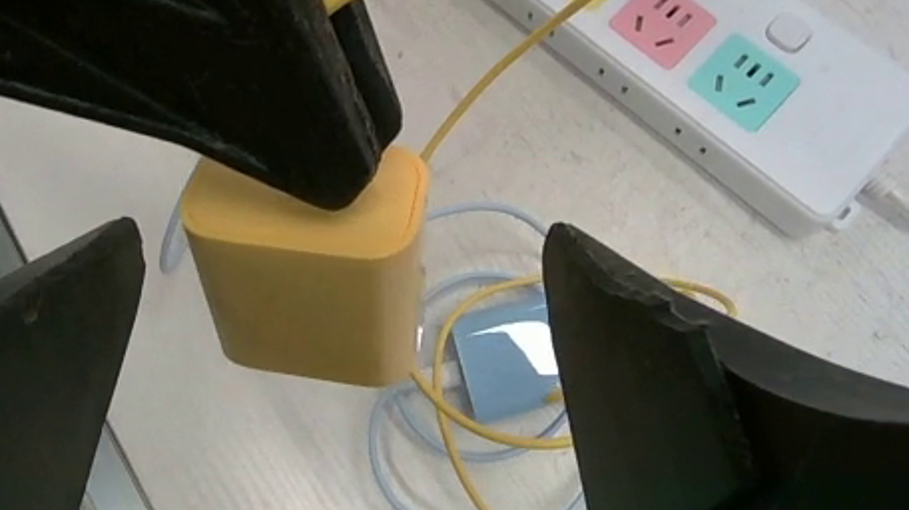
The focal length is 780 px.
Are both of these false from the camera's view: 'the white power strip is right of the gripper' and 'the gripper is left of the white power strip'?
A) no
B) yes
A
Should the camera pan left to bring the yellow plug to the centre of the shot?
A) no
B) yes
B
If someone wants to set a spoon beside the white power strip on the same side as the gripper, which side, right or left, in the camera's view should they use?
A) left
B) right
A
